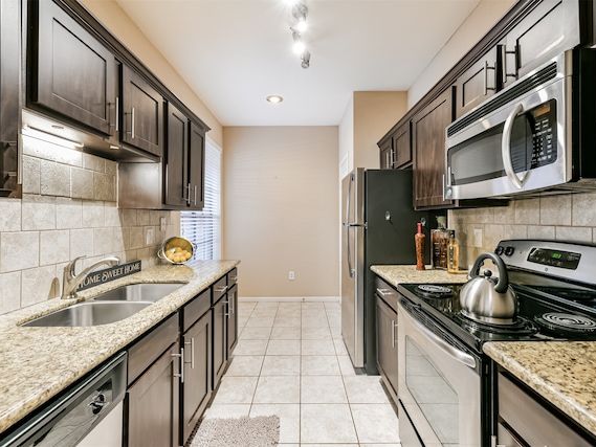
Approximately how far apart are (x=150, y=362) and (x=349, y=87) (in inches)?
127

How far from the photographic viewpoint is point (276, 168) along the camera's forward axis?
4792mm

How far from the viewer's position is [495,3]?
1880 mm

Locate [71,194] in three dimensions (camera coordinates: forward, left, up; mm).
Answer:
(1704, 1243, 162)

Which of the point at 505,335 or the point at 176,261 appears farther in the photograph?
the point at 176,261

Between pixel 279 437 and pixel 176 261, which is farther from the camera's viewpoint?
pixel 176 261

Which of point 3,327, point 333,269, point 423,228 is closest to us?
point 3,327

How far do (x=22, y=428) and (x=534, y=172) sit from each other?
5.43 feet

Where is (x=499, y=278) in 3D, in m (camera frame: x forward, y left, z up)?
(1.12, -0.74, -0.20)

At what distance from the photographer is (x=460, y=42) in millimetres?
2332

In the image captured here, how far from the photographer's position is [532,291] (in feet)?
4.72

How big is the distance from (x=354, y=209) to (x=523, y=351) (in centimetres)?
184

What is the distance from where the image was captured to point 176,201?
2.41m

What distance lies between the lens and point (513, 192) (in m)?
1.25

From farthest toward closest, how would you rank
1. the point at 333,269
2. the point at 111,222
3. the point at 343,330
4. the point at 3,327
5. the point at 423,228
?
1. the point at 333,269
2. the point at 343,330
3. the point at 423,228
4. the point at 111,222
5. the point at 3,327

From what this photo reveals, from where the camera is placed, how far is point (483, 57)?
5.25 ft

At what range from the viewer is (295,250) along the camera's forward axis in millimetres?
4817

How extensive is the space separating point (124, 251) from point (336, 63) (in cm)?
245

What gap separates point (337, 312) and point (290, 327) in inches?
33.4

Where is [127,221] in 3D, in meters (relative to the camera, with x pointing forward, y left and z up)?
(2.26, 1.25, 0.02)

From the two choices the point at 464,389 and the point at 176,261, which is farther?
the point at 176,261

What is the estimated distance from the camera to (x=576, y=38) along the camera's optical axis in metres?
1.02

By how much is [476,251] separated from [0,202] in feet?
8.81
